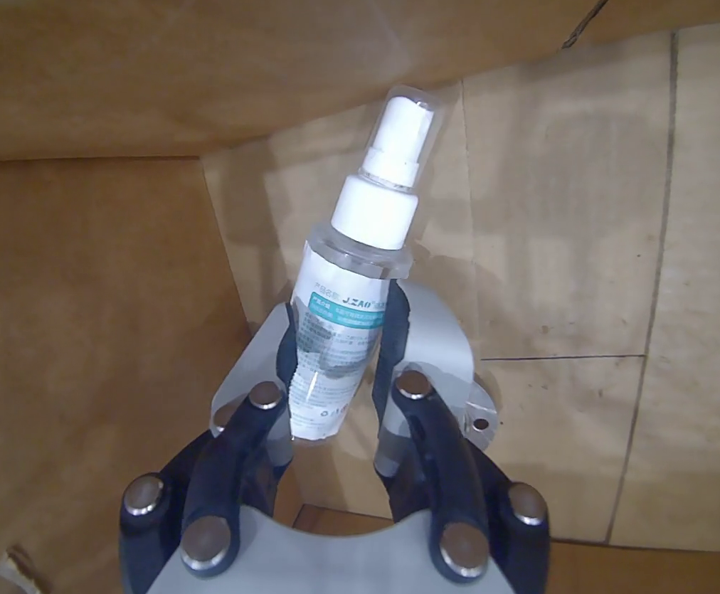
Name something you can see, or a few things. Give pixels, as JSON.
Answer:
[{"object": "slim clear spray bottle", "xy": [356, 269]}]

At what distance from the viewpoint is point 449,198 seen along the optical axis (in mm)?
135

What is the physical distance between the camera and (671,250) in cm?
11.8

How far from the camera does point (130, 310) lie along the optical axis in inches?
4.48

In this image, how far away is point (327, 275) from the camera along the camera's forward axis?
11.6cm

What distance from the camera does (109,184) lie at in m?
0.111

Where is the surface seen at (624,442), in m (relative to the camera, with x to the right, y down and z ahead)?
(0.110, 0.061, 0.140)

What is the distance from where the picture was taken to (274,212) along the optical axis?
154mm

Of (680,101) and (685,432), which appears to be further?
(685,432)

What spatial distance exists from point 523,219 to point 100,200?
0.148 m

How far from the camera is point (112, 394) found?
0.104 metres

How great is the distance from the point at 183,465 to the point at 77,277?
6.9cm

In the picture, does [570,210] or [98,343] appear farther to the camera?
[570,210]

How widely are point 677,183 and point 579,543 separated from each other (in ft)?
0.554

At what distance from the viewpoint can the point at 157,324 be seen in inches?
4.89

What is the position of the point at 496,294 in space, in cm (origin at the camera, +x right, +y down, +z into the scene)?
(5.3, 0.0, 13.9)

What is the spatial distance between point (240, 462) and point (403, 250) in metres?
0.083
